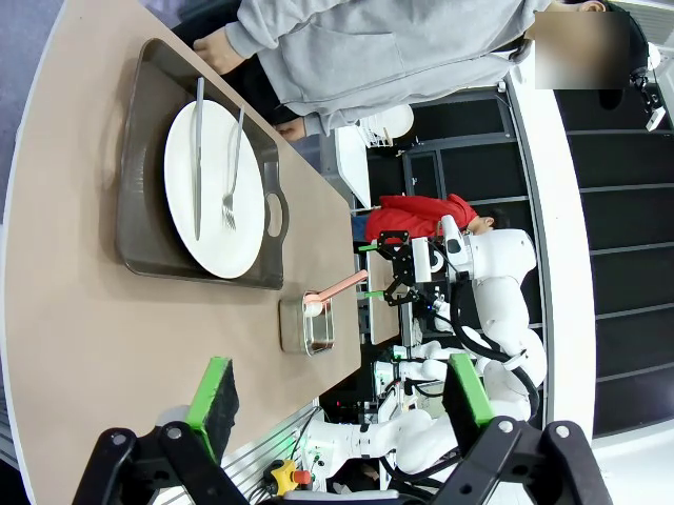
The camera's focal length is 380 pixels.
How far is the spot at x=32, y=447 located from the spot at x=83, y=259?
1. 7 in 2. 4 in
1
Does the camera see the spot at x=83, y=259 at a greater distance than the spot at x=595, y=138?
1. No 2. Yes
1
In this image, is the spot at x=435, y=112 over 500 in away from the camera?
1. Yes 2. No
2
